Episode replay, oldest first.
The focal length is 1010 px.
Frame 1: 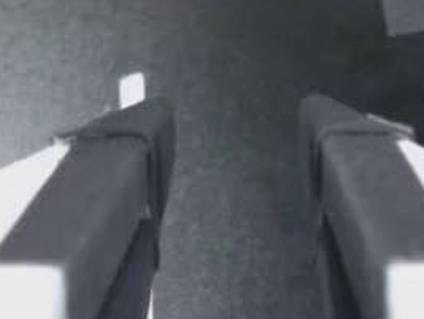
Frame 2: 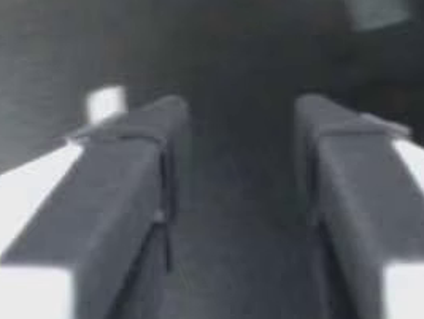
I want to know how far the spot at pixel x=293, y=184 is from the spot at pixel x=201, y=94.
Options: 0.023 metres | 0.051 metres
0.051 metres

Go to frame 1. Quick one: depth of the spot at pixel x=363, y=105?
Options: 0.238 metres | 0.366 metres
0.366 metres

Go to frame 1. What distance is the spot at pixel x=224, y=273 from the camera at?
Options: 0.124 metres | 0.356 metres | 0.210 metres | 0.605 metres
0.356 metres

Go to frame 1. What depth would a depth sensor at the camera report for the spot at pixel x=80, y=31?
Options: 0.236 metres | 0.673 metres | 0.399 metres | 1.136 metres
0.399 metres

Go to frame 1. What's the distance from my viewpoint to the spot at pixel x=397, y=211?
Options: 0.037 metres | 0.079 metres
0.079 metres

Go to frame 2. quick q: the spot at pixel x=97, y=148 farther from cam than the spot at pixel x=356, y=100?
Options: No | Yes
No

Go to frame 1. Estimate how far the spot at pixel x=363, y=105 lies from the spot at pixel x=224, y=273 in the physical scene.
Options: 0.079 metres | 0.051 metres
0.079 metres

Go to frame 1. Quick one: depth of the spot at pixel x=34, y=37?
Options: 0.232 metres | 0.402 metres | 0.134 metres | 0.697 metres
0.402 metres

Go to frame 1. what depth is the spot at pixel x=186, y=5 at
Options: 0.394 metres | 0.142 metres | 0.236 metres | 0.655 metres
0.394 metres

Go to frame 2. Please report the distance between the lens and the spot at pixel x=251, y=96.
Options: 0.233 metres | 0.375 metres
0.375 metres

